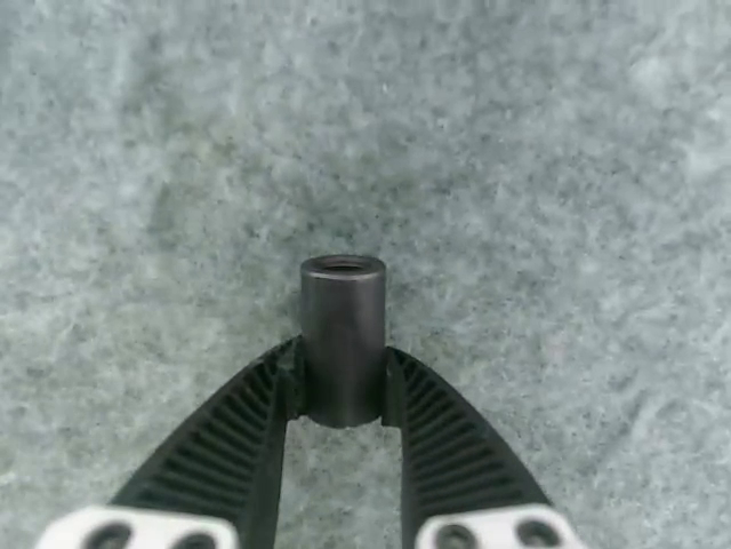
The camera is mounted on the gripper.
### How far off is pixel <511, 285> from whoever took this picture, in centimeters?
12.8 centimeters

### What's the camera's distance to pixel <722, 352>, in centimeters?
12.9 centimeters

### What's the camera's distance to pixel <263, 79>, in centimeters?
12.2 centimeters

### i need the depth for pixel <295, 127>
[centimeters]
12.3 centimeters

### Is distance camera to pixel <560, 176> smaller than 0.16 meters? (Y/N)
Y

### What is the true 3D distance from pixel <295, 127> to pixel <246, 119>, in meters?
0.012 meters

